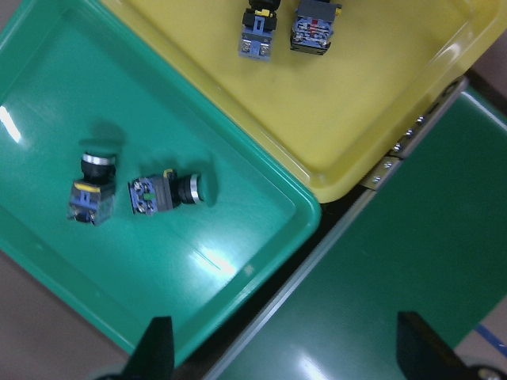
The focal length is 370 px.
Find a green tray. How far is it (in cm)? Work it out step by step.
Position in the image: (83, 85)
Edge pixels: (29, 271), (194, 88)
Apparent size = √((194 − 29)² + (271 − 88)²) = 246 px
Actual size ≈ 24.7 cm
Depth = focal length × actual size ÷ apparent size = 370 × 24.7 ÷ 246 = 37.2 cm
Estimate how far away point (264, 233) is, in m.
0.379
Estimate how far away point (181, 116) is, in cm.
35.9
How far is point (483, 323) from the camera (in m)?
0.395
